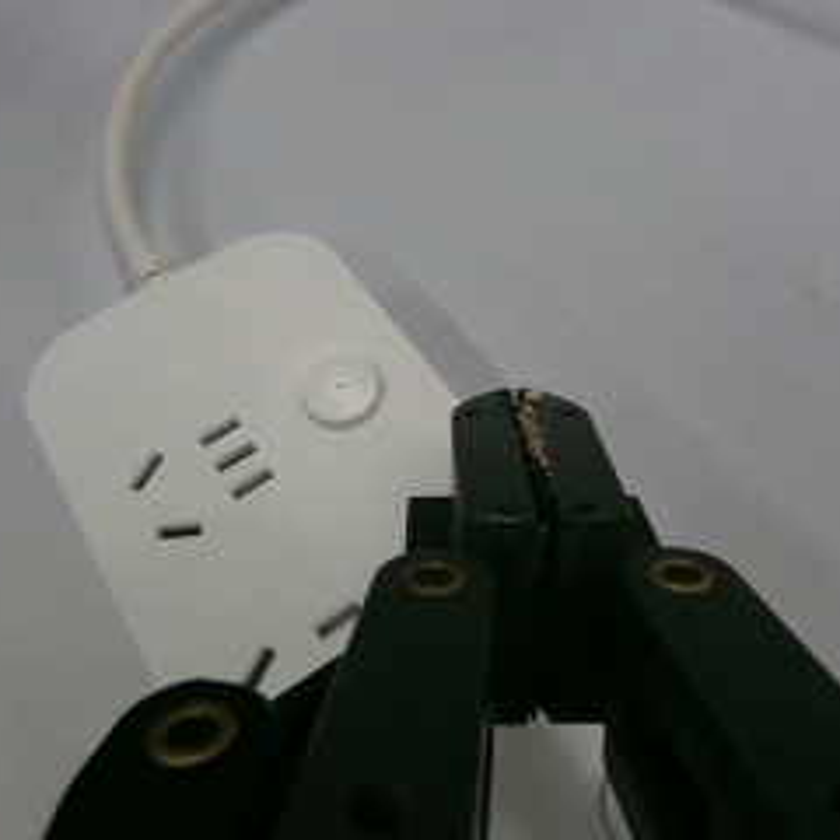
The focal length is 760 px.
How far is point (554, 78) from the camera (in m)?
0.229
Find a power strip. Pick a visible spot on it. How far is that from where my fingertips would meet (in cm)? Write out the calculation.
Where the fingertips would meet: pixel (521, 464), depth ≈ 11.2 cm
Power strip: pixel (243, 404), depth ≈ 13.8 cm
Ahead = object depth - fingertip depth = 13.8 - 11.2 = 2.6 cm
Right of the fingertips ≈ -4.8 cm
Down from the fingertips ≈ -0.9 cm
Total distance = √(ahead² + right² + down²) = √(2.6² + (-4.8)² + (-0.9)²) = 5.5 cm
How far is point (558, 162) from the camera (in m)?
0.210
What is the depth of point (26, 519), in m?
0.162
